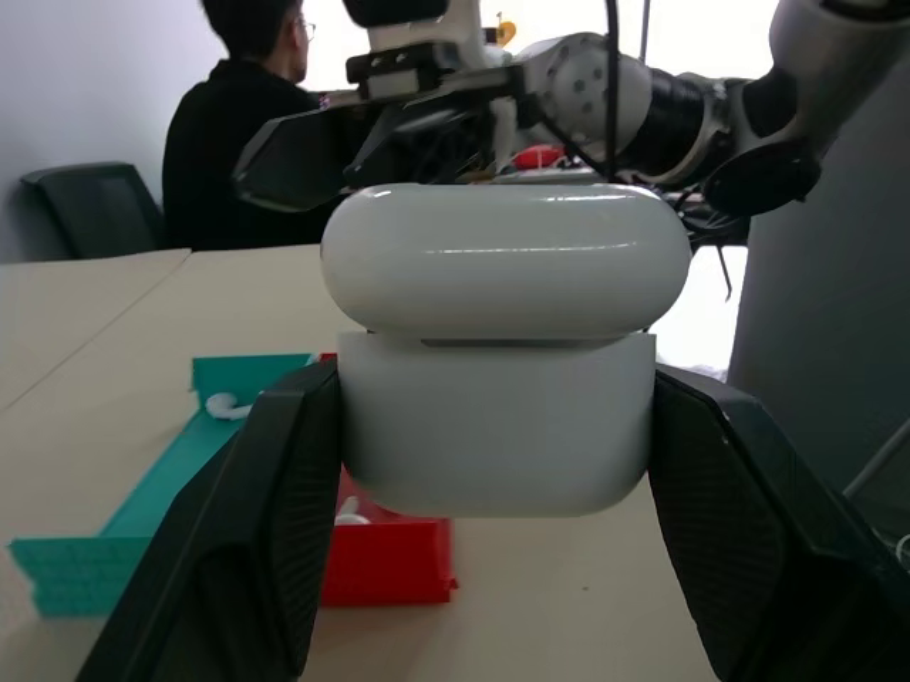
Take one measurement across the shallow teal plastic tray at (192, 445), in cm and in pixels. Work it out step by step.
True size ≈ 17.6 cm
Opposite edges: (35, 603), (283, 355)
Size in pixels = √((283 − 35)² + (603 − 355)²) = 351 px
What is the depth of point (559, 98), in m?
0.284
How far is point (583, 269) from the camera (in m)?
0.076
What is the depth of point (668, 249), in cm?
7.8
